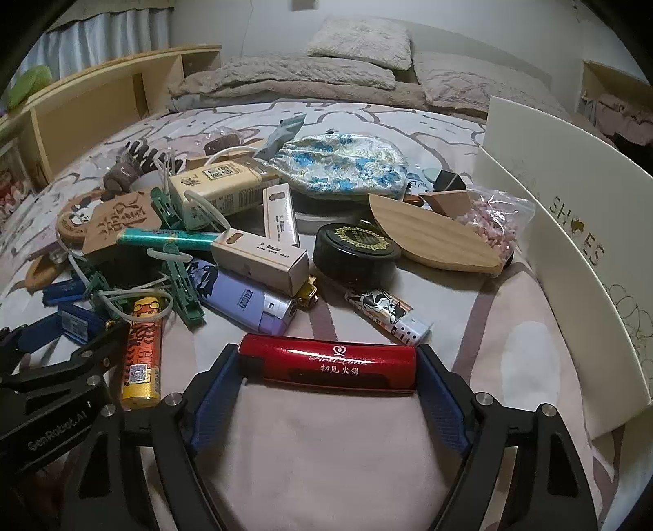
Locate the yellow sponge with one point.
not in this picture
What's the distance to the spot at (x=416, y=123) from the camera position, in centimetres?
roughly 44.8 cm
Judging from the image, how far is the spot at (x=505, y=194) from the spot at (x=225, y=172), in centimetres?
roughly 21.0 cm
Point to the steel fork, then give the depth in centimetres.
not in the image
